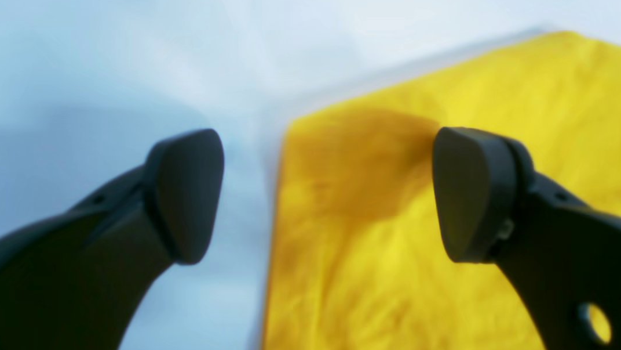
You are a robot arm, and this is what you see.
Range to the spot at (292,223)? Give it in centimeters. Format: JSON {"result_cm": 14.1}
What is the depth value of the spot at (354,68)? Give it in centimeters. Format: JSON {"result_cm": 13.5}
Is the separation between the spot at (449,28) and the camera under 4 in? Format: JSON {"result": false}
